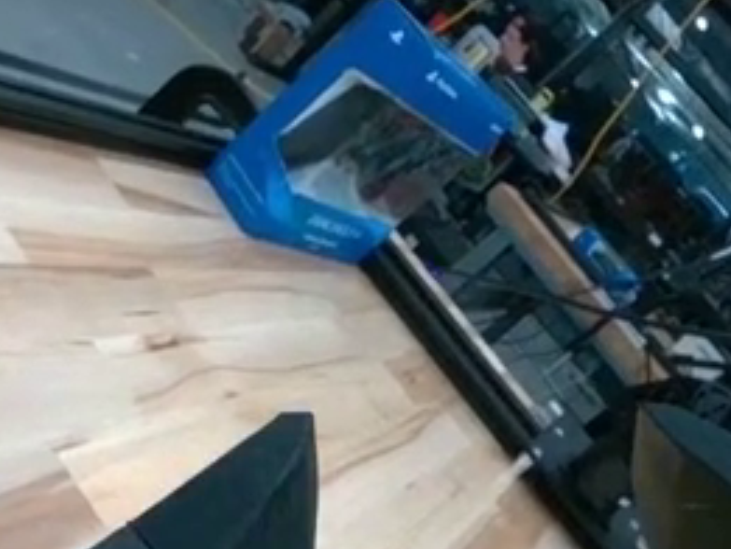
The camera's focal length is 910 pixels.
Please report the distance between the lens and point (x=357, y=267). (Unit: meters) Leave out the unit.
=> 0.802
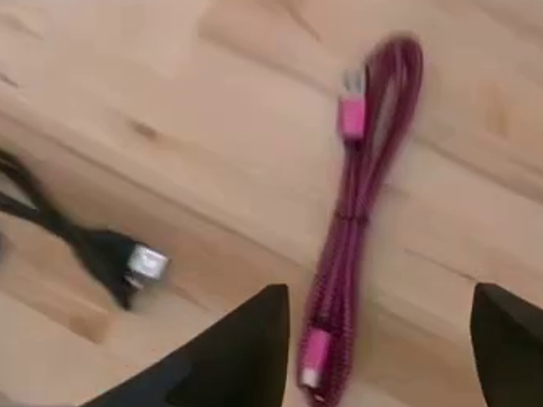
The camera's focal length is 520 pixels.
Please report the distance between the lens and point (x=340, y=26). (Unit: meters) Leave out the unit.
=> 0.242
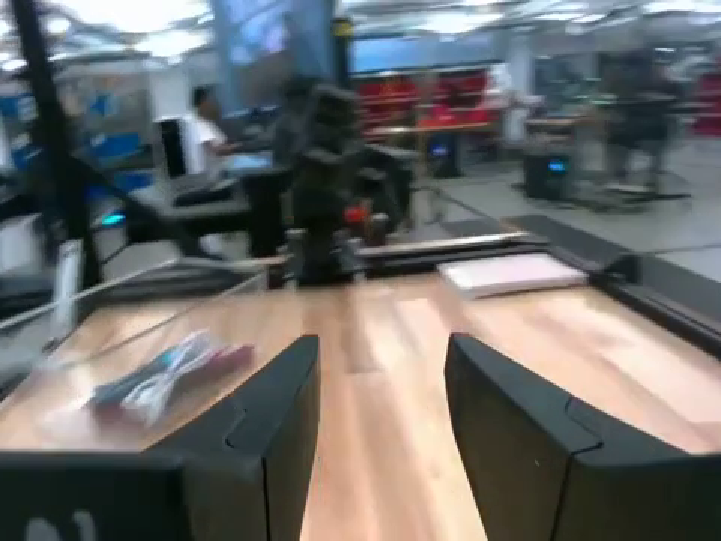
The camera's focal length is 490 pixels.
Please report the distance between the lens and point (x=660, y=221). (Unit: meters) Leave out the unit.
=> 4.546
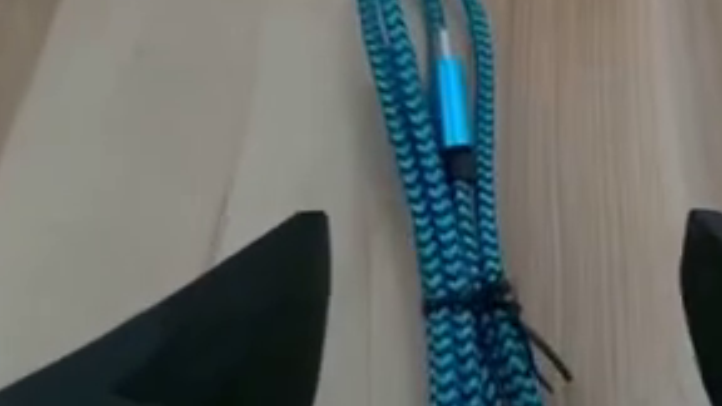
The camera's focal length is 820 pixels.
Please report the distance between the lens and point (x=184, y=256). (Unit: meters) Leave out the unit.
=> 0.157
